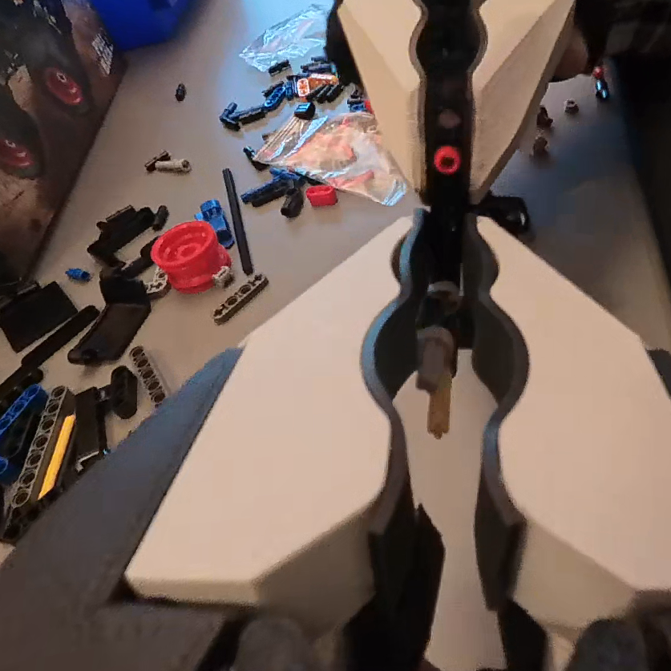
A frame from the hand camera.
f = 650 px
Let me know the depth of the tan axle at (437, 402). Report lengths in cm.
13.1 cm
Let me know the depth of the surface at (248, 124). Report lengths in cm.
42.0 cm
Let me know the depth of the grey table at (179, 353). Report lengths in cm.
30.3 cm
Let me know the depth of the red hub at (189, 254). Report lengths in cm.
32.5 cm
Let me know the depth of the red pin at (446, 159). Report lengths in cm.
13.3 cm
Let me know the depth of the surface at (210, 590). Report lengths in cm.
6.9 cm
